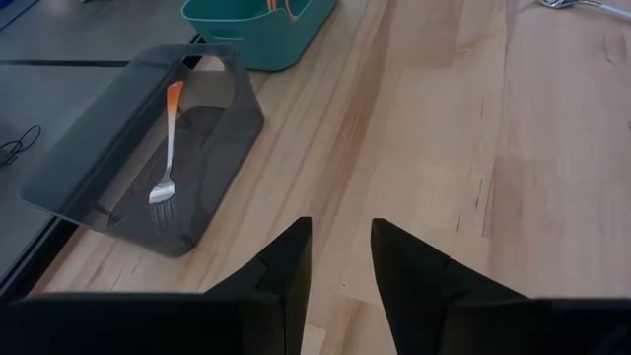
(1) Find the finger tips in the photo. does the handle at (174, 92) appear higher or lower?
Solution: higher
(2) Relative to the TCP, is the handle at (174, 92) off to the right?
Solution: no
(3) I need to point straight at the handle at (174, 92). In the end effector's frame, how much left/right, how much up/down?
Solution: 17.3 cm left; 2.7 cm up
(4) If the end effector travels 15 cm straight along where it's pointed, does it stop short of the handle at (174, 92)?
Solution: yes
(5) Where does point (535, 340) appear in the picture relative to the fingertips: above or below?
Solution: below
